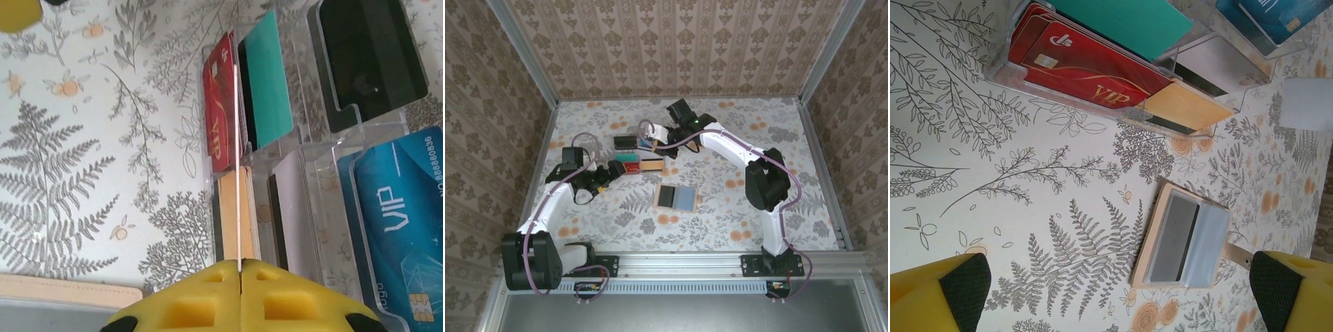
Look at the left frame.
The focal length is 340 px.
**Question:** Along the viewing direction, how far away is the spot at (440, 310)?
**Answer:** around 0.136 m

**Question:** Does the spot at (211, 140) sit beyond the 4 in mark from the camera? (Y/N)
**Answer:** Y

